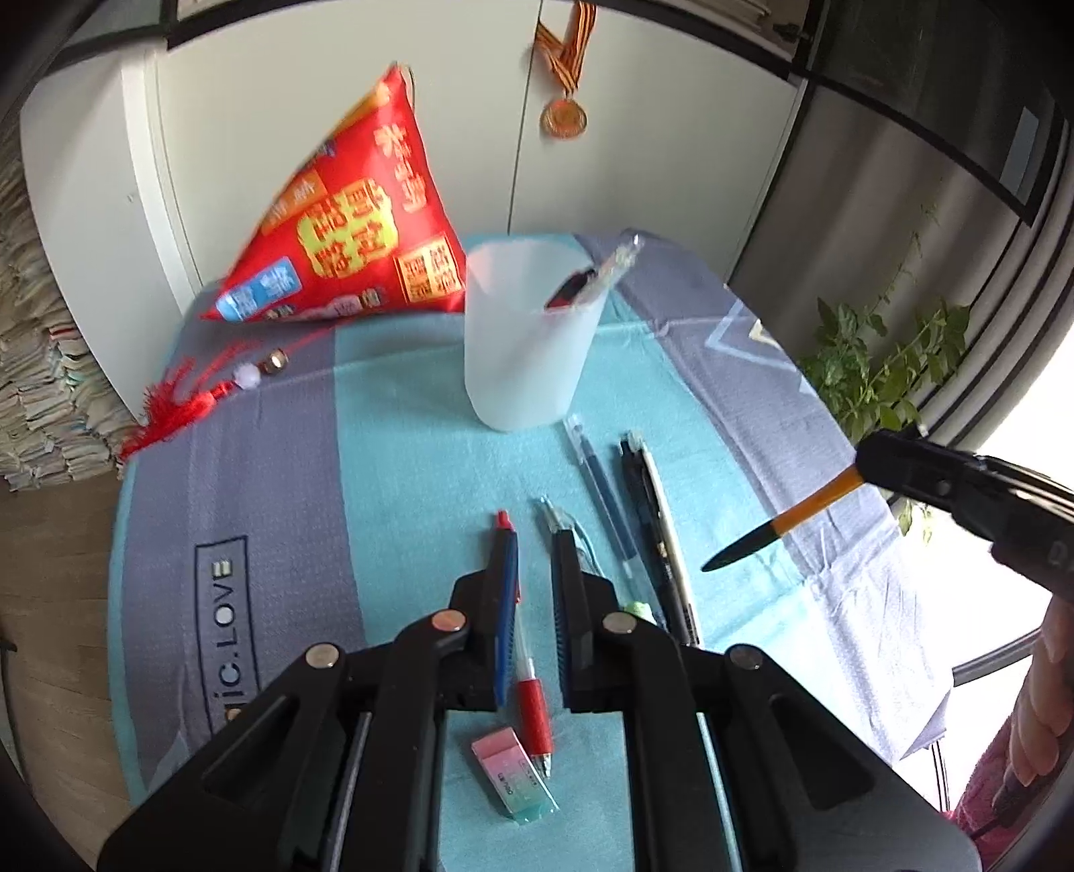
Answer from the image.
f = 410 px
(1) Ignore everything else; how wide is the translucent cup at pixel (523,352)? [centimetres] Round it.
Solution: About 7 cm across.
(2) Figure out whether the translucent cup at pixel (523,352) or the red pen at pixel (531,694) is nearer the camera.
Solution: The red pen is closer.
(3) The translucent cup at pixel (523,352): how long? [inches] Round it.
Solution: About 4 in.
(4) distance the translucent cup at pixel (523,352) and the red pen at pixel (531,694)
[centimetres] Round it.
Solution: Close to 16 cm.
